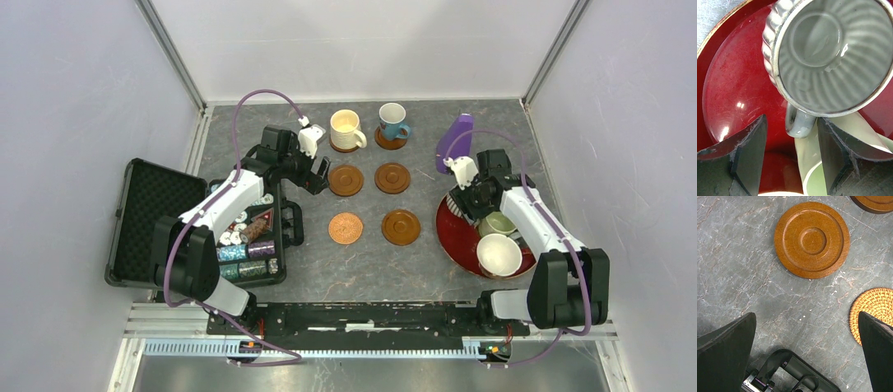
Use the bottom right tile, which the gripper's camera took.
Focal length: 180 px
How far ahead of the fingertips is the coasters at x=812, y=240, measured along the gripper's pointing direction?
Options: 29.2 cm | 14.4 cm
14.4 cm
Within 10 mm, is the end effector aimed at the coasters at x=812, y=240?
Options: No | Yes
No
